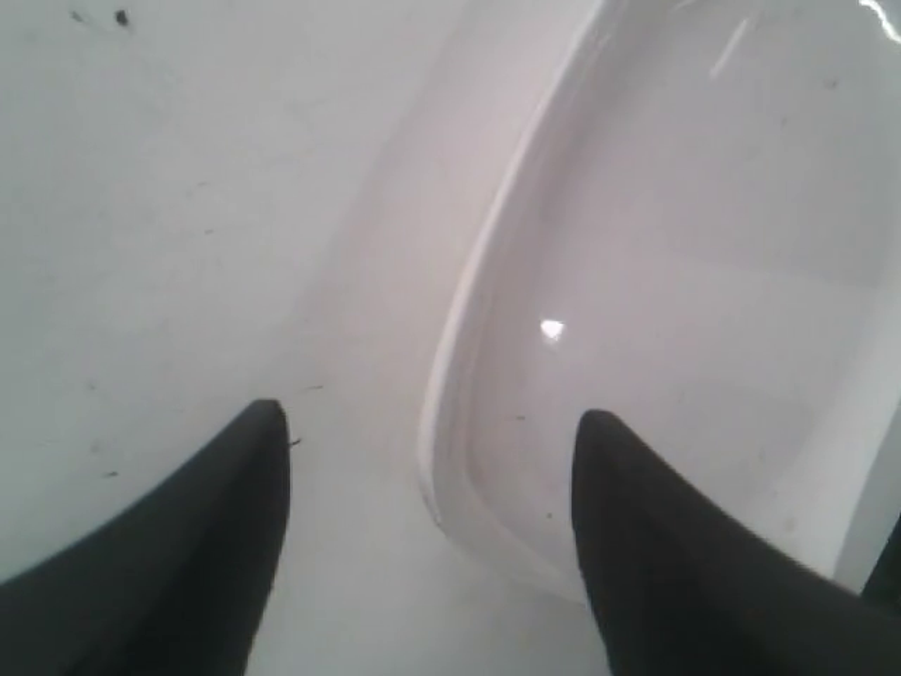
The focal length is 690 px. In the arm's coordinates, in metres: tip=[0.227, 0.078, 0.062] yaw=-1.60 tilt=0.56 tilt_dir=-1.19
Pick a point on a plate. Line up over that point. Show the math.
Plate: at (676, 282)
Where the gripper would land: (311, 395)
Offset right in the picture ~ 0.135 m
Offset up in the picture ~ 0.024 m
Picture right, in the arm's axes = (cos(yaw), sin(yaw)) = (cos(-1.60), sin(-1.60)) = (-0.029, -1.000)
Picture up, in the arm's axes = (-sin(yaw), cos(yaw)) = (1.000, -0.029)
Move = offset right * picture right + offset up * picture up = 0.135 * (-0.029, -1.000) + 0.024 * (1.000, -0.029) = (0.020, -0.136) m
Goal = tip + move = (0.227, 0.078) + (0.020, -0.136) = (0.247, -0.058) m
Distance to move = sqrt(0.020**2 + (-0.136)**2) = 0.137 m
Lined up before moving (within 0.02 m)? 0.137 >= 0.02, so no
